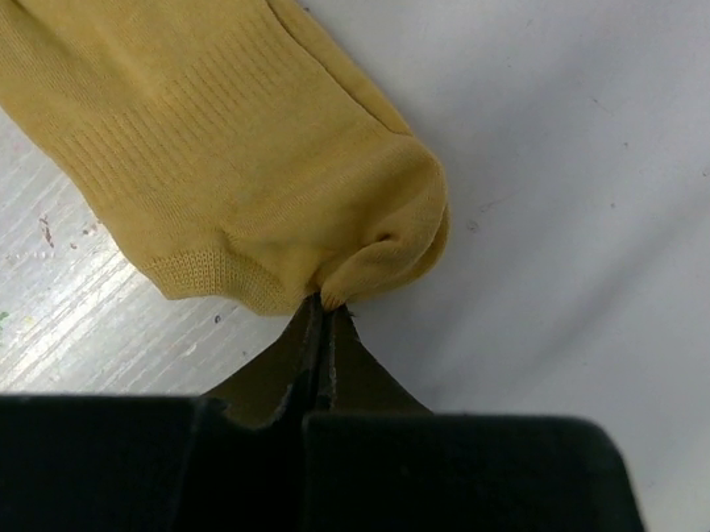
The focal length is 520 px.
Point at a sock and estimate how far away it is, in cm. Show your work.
Position in the image: (243, 162)
Endpoints: (77, 184), (295, 4)
Size in pixels = √((295 - 77)² + (184 - 4)²) = 283 px
True size ≈ 7.8 cm
Distance = focal length × true size / size in pixels = 520 × 7.8 / 283 = 14.3 cm
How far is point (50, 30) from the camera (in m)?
0.136
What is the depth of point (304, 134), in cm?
14.4
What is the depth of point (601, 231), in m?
0.160
